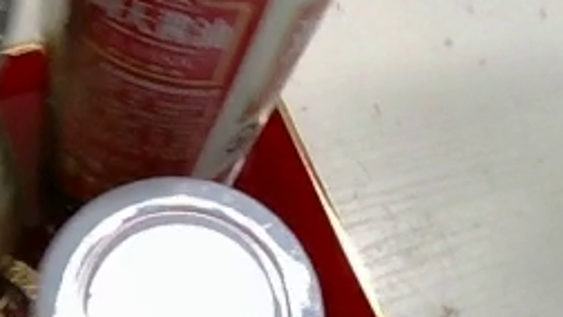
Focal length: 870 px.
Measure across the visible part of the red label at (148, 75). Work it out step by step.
Actual span ≈ 3.6 cm
Edges: (62, 47), (224, 100)
Span in the image = √((224 − 62)² + (100 − 47)²) = 170 px
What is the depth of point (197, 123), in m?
0.193
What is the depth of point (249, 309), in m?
0.183
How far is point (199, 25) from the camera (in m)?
0.156
